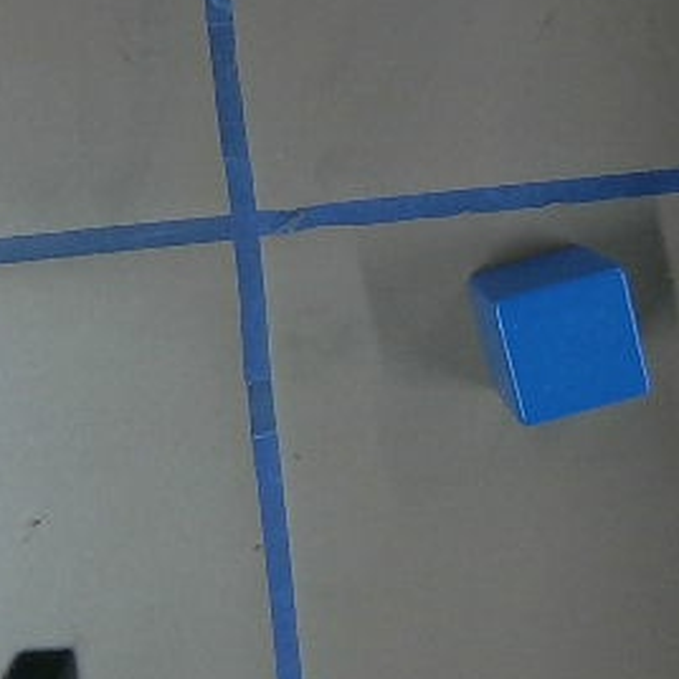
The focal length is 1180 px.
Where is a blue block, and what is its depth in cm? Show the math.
Location: (558, 330)
Edges: (541, 257), (580, 411)
Size in the image = √((580 - 541)² + (411 - 257)²) = 159 px
Actual size ≈ 6.0 cm
Distance from the camera = focal length · actual size / size in the image = 1180 · 6.0 / 159 = 44.5 cm
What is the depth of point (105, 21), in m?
0.437
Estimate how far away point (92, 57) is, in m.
0.439
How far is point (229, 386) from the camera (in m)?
0.462
